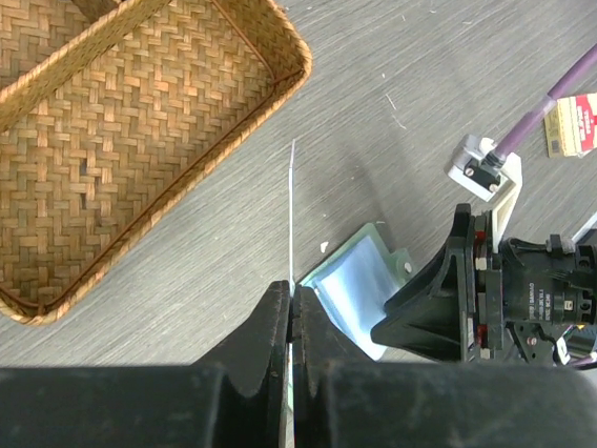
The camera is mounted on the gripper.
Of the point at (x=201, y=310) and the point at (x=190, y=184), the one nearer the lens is the point at (x=190, y=184).
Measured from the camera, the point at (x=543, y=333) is 31 centimeters away.
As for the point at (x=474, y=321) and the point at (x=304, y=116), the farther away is the point at (x=304, y=116).
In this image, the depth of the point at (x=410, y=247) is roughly 45 centimeters.
